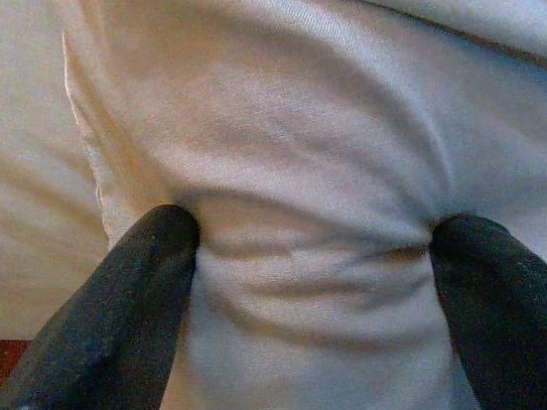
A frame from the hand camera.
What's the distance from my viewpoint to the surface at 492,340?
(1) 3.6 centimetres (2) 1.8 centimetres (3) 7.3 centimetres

(3)

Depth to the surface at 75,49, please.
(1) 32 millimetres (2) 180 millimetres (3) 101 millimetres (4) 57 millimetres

(3)

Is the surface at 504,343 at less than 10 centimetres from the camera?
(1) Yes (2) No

(1)

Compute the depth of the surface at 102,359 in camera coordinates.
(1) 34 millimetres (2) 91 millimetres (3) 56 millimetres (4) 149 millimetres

(3)

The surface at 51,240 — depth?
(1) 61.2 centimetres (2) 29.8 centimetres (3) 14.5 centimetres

(3)

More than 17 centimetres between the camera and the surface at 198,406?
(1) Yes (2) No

(2)

